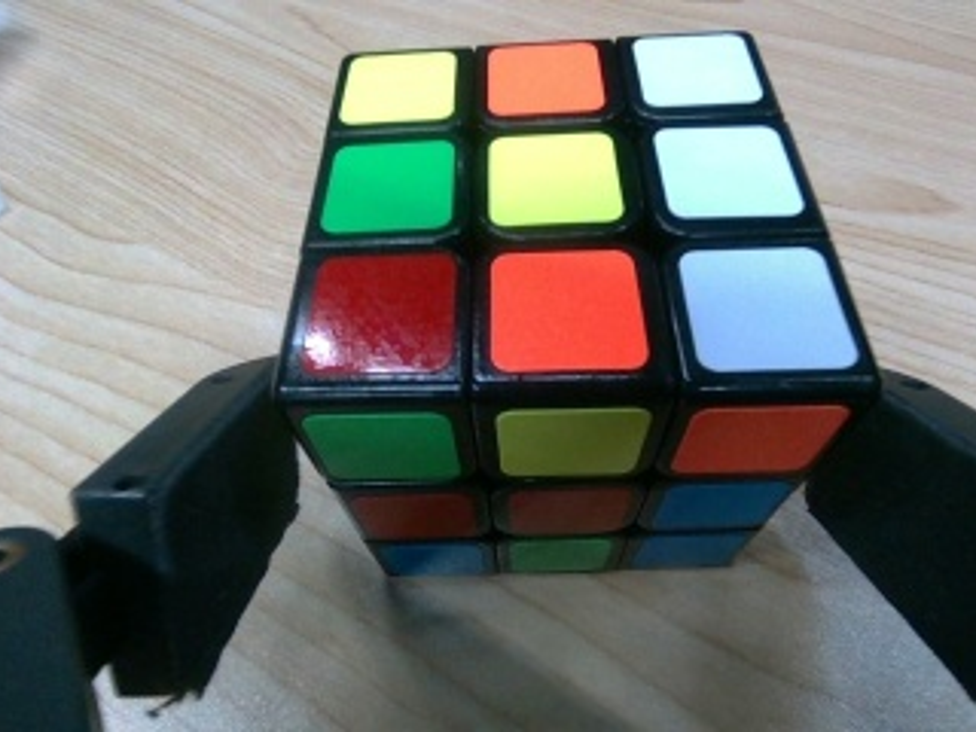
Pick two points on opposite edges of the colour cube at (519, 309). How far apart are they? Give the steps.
Real size ≈ 5.2 cm
Edges: (290, 320), (848, 294)
Apparent size = √((848 − 290)² + (320 − 294)²) = 559 px
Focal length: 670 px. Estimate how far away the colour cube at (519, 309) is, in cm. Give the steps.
Distance = focal length × real size / apparent size = 670 × 5.2 / 559 = 6.2 cm
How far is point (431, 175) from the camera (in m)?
0.07
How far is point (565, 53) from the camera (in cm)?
8.2
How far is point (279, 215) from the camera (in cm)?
15.4
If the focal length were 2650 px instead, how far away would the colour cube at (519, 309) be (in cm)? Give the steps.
Distance = focal length × real size / apparent size = 2650 × 5.2 / 559 = 24.7 cm
